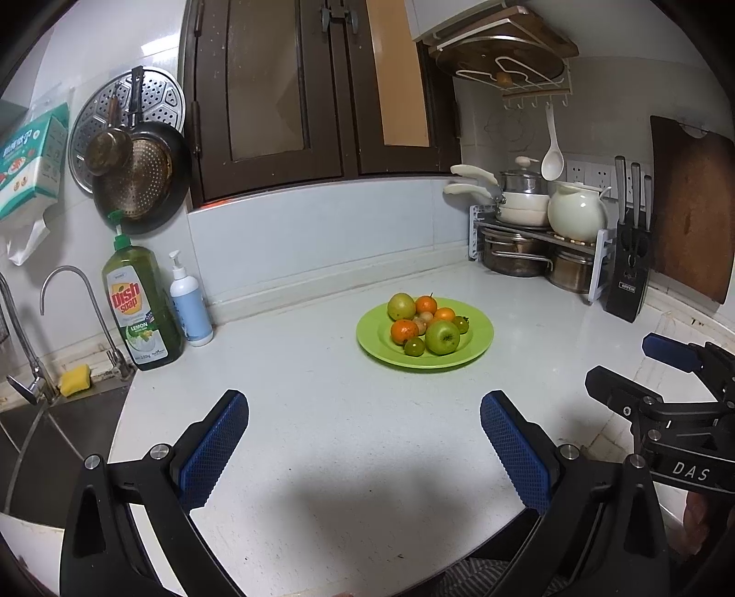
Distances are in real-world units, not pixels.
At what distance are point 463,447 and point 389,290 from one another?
1.421 feet

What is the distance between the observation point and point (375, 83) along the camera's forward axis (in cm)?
56.3

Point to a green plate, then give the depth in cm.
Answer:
(478, 340), 40.1 cm

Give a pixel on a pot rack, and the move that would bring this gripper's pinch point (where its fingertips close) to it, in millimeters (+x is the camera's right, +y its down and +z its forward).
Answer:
(603, 264), offset (531, -140, 322)

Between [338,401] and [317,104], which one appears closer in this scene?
[338,401]

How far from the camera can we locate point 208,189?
51.3 cm

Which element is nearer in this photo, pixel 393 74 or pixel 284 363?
pixel 284 363

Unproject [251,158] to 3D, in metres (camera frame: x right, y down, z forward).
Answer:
(-0.253, -0.345, 0.532)

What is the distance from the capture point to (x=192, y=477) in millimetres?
62

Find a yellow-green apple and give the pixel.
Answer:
(401, 306)

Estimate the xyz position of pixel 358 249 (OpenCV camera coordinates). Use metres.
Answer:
(-0.015, -0.148, 0.657)

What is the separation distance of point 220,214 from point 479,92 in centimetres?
78.5

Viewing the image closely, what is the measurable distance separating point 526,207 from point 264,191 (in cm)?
63.5

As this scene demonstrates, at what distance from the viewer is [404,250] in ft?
2.34

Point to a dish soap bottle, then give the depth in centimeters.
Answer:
(140,306), 36.8 centimeters

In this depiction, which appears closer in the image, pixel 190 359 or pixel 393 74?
pixel 190 359

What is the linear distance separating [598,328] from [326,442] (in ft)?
1.70

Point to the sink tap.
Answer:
[97, 306]

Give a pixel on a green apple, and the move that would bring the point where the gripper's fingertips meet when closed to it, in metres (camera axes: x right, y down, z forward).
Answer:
(442, 336), offset (0.107, 0.000, 0.244)

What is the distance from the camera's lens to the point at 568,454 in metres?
0.06

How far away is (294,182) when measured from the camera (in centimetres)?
59.5

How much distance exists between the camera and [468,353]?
0.37 m

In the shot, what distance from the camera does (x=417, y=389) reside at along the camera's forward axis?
34.2 centimetres
